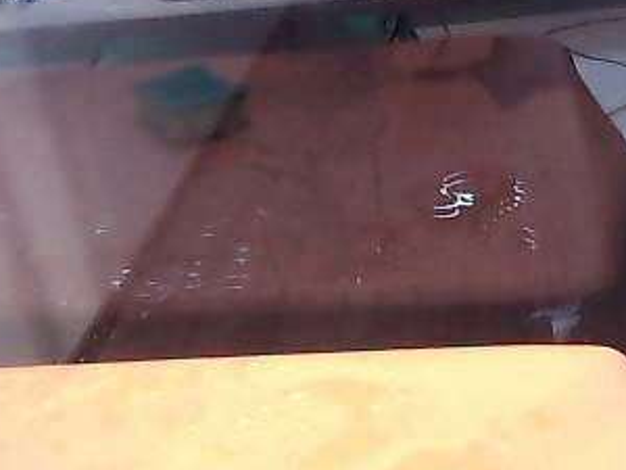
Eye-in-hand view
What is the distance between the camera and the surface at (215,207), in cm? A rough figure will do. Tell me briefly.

About 68 cm from the camera.

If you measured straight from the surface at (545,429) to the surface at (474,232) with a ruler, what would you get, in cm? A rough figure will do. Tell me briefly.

Straight line: 19 cm.

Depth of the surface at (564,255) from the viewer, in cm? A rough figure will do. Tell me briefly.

56 cm or so.

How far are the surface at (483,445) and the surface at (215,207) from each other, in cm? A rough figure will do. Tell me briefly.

32 cm or so.

